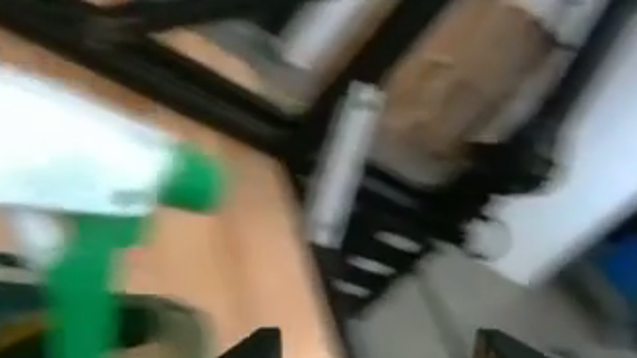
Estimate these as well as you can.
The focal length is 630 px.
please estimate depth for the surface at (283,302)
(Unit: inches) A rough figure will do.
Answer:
18 in.
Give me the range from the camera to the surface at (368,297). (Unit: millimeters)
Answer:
784 mm.
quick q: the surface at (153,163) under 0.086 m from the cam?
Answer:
No.
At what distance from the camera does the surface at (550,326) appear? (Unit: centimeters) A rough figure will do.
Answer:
351 cm.
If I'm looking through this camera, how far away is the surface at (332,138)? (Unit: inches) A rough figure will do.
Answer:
24 in.
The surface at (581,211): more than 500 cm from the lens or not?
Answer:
No.
